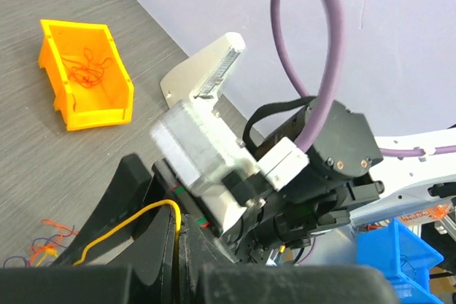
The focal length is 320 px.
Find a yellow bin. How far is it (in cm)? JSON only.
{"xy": [81, 62], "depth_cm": 60.3}
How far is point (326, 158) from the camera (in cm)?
18.4
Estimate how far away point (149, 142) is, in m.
0.628
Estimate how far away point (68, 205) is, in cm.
49.7
